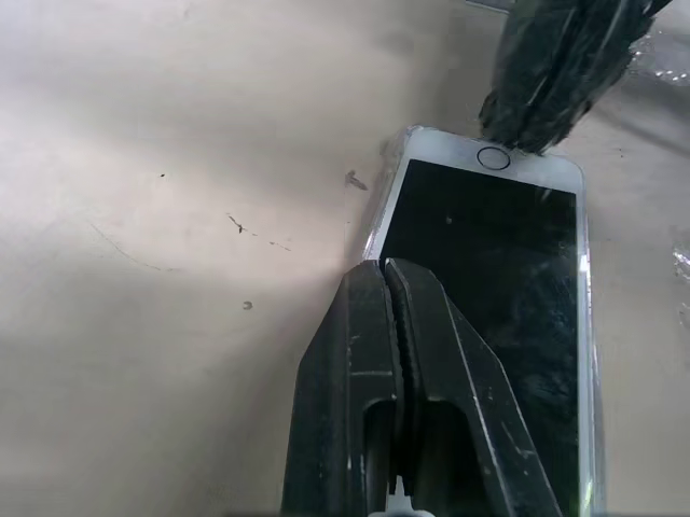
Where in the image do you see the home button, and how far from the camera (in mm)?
[493, 158], 128 mm

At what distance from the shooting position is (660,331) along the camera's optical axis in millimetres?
116

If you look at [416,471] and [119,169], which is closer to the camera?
[416,471]

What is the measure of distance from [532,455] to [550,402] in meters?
0.049

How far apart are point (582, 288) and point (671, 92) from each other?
0.132m

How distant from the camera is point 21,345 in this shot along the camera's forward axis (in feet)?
0.296

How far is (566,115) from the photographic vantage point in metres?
0.111

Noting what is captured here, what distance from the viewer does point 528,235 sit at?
117 mm

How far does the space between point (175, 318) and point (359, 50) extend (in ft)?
0.395

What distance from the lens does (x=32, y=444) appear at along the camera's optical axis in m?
0.082

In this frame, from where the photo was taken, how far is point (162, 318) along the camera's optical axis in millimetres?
98

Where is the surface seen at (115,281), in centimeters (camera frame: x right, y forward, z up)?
(-5.5, 10.1, -0.5)

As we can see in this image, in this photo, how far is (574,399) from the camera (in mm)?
98

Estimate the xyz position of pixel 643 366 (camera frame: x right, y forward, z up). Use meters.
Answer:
(0.077, 0.109, -0.028)

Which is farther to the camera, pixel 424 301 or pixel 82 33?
pixel 82 33

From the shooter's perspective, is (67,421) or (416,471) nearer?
(416,471)

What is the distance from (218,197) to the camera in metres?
0.117

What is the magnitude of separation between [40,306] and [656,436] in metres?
0.146
